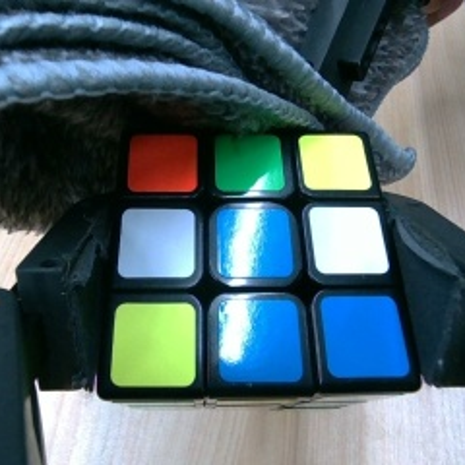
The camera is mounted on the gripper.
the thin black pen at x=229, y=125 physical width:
No thin black pen in this image
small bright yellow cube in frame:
No
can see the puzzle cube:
Yes
